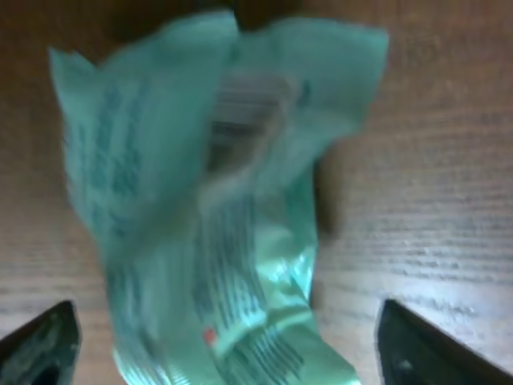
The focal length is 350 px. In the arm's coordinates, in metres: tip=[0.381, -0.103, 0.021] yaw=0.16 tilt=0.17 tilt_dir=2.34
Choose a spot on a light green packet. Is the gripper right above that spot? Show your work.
Light green packet: at (211, 110)
Spot straight below the gripper: (230, 319)
Error right in the picture: about -0.004 m
Error up in the picture: about 0.056 m
Picture right, in the arm's axes = (cos(yaw), sin(yaw)) = (cos(0.16), sin(0.16)) = (0.987, 0.159)
Picture up, in the arm's axes = (-sin(yaw), cos(yaw)) = (-0.159, 0.987)
Move = error right * picture right + error up * picture up = -0.004 * (0.987, 0.159) + 0.056 * (-0.159, 0.987) = (-0.013, 0.055) m
New position = tip + move = (0.381, -0.103) + (-0.013, 0.055) = (0.368, -0.048) m
Distance to move = sqrt((-0.013)^2 + 0.055^2) = 0.057 m
Lined up (within 0.02 m)? 0.057 >= 0.02, so no
